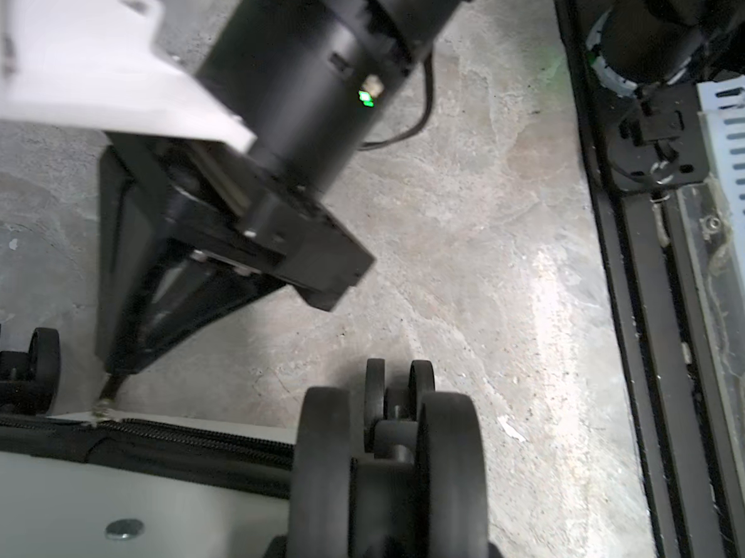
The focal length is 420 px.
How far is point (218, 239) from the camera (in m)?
0.137
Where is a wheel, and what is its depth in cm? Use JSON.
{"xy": [318, 513], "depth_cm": 7.5}
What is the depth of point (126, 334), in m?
0.163
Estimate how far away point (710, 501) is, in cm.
28.5
